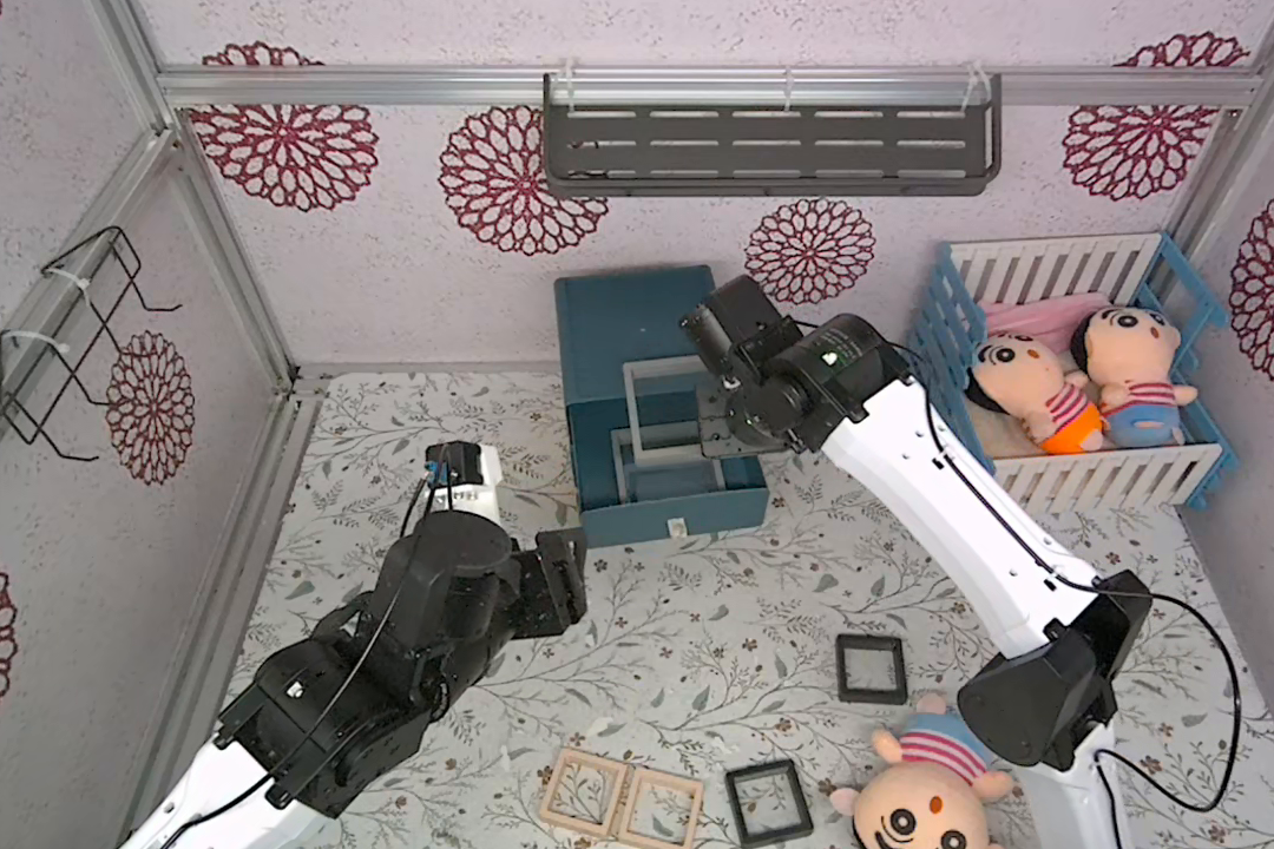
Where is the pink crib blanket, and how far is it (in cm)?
(1061, 317), 114.0 cm
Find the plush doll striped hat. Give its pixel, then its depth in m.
(917, 817), 0.764 m
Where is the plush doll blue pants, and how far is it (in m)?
(1128, 351), 1.039 m
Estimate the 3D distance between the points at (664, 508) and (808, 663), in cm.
26.4
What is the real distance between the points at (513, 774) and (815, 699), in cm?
32.2
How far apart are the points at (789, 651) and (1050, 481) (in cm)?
37.2
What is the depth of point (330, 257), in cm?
113.7
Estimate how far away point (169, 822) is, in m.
0.435
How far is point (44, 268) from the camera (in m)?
0.801
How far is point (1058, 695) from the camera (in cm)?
50.7
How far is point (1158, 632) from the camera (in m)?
0.980
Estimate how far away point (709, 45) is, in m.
0.939
